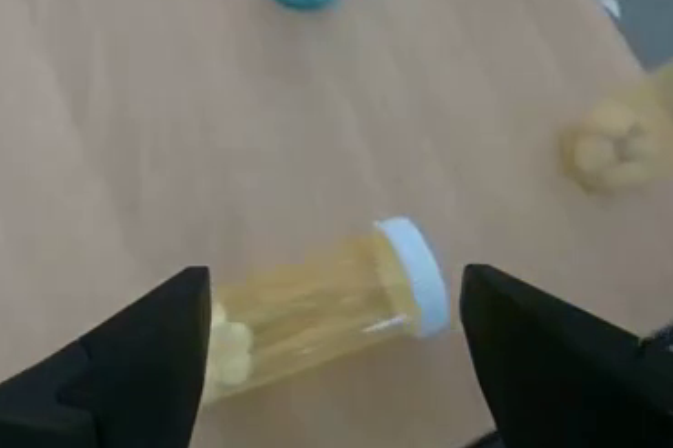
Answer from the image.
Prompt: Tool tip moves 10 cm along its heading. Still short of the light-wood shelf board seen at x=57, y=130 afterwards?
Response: No

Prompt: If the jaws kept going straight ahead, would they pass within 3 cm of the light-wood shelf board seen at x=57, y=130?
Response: No

